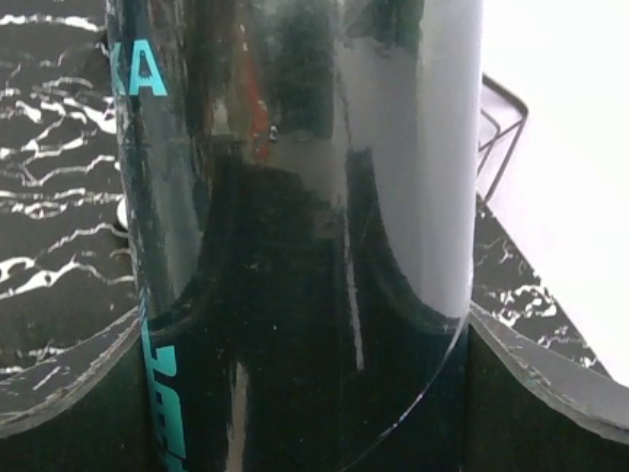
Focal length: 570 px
Q1. What depth would a depth sensor at the camera report for the long black tube @ column 300, row 171 in cm? Round it. Return JSON.
A1. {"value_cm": 8}

Q2. What distance is there between the long black tube @ column 300, row 171 and the surface at column 89, row 124 in cm? Round it. Return JSON.
A2. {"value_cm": 43}

Q3. What's the camera depth reading for the surface at column 462, row 8 in cm? Round it. Return JSON.
A3. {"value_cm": 9}

Q4. What's the length of the vector from the surface at column 462, row 8 to the surface at column 313, row 181 in cm? Round it. Return JSON.
A4. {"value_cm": 4}

Q5. If I'm looking through this camera, how far away is the surface at column 479, row 313 in cm? Round it. Return JSON.
A5. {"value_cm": 12}

Q6. At what distance from the camera does the surface at column 313, row 181 appear in cm? Round it. Return JSON.
A6. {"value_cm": 8}

Q7. distance camera the surface at column 389, row 187
In cm, please. Round it. Return JSON.
A7. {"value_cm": 9}

